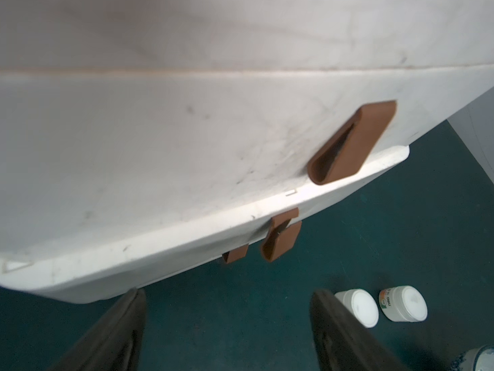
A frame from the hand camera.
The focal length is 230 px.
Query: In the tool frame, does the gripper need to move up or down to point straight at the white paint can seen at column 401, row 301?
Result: Move down.
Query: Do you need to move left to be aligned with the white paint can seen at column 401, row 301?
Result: No.
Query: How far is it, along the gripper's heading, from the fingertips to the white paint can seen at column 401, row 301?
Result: Around 4.0in to go.
